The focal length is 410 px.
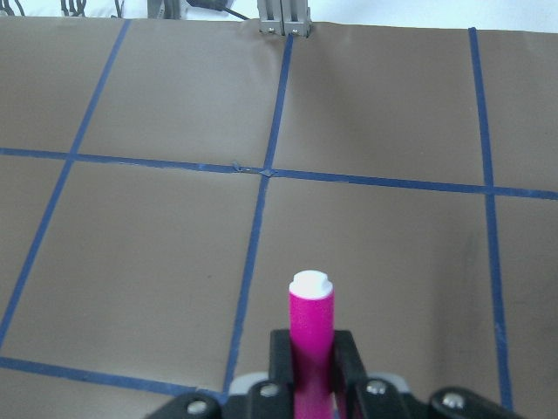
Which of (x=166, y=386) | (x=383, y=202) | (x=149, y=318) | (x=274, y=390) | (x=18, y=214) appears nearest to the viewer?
(x=274, y=390)

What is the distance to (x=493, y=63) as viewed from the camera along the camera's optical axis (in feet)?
1.657

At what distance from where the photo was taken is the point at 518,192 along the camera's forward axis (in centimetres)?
43.1

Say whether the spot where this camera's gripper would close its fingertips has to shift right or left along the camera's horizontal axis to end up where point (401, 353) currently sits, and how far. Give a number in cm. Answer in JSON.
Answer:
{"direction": "right", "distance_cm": 10.0}

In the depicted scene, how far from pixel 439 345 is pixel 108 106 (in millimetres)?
479

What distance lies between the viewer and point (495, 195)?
1.418ft

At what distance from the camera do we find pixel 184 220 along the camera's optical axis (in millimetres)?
452

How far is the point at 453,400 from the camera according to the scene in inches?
4.09

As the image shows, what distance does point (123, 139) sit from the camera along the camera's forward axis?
50.5cm

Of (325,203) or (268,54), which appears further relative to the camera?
(268,54)

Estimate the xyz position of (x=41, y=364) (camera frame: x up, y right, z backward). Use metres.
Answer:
(-0.153, -0.237, -0.399)

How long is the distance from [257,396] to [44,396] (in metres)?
0.376

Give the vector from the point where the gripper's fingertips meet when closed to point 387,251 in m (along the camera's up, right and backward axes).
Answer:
(0.014, 0.098, -0.257)

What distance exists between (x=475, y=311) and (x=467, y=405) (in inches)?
12.52

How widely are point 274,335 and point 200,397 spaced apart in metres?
0.048

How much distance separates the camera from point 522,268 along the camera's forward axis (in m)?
0.398

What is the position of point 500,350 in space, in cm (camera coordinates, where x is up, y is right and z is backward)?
(-12.8, 20.0, -36.9)

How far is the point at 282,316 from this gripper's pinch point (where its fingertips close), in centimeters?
24.3

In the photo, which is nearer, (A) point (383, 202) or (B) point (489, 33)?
(A) point (383, 202)

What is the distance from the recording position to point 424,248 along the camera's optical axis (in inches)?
16.32

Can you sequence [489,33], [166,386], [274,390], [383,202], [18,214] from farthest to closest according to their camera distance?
1. [489,33]
2. [18,214]
3. [383,202]
4. [166,386]
5. [274,390]

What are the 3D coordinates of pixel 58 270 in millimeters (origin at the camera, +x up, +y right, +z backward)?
(-66, -241, -440)

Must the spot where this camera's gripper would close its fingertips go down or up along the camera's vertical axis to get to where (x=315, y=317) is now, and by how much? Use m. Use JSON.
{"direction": "up", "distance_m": 0.022}

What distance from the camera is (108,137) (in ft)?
1.669

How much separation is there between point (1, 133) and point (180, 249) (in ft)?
1.003

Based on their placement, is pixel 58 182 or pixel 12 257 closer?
pixel 12 257

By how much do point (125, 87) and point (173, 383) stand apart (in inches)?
14.90
